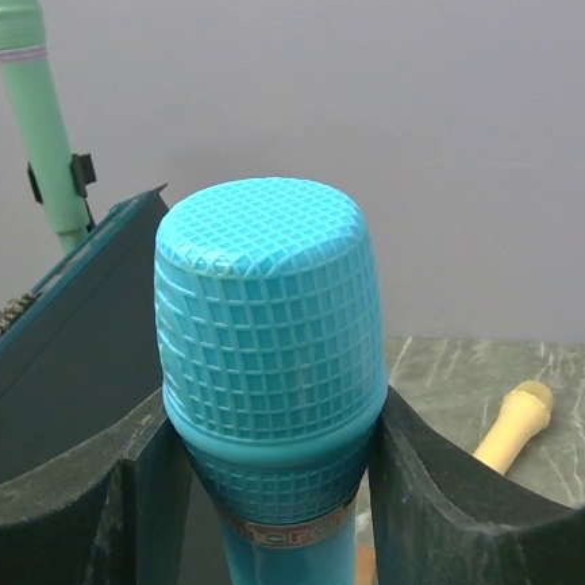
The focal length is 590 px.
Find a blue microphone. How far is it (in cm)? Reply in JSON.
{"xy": [266, 293], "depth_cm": 8.8}
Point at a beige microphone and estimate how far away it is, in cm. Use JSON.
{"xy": [526, 408], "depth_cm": 59.0}
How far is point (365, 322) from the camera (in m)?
0.102
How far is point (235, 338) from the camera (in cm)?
9.2
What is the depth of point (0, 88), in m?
0.645
